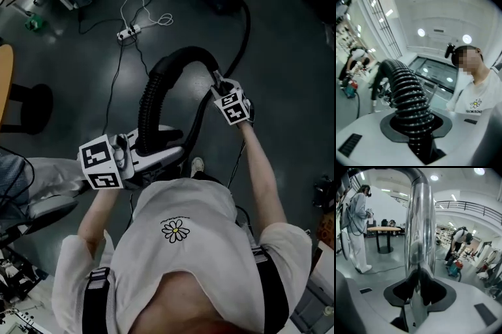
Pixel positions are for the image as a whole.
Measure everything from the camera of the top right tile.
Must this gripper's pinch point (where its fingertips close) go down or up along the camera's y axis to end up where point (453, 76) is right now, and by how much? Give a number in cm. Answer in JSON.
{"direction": "up", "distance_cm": 49.1}

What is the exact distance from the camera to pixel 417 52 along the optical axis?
4.26 m

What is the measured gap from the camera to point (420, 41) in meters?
3.67

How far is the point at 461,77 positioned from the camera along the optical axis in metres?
2.32

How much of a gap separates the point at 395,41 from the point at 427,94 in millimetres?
4598

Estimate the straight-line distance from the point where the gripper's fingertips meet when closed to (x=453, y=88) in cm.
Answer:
295.5

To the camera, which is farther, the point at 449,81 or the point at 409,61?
the point at 409,61

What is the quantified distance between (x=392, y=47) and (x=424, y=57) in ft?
9.38

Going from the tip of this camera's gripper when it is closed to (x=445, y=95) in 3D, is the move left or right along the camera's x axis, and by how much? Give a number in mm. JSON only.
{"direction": "right", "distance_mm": 1368}

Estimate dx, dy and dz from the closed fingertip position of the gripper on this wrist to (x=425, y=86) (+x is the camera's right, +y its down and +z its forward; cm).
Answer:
(33.8, 16.0, 265.9)

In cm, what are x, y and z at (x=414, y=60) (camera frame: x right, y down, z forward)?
(-35.9, -207.3, 425.6)

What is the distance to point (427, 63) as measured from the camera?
386.9 centimetres

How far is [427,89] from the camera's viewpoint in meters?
2.66

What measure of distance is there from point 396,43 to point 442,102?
17.352ft

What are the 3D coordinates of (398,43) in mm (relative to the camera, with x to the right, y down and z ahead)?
(-1710, -3411, 3346)

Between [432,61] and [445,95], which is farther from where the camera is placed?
[432,61]

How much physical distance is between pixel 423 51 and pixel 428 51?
0.52 meters

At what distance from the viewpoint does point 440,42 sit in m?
2.95

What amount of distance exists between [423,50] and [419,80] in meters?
2.79

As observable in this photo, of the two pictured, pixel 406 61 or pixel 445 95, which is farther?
pixel 406 61

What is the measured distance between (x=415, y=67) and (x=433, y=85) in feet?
6.91

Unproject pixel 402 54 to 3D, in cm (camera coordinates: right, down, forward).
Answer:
(-162.4, -275.4, 419.2)

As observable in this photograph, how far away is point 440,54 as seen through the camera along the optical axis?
11.032ft

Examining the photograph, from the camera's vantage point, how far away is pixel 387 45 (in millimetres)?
2499
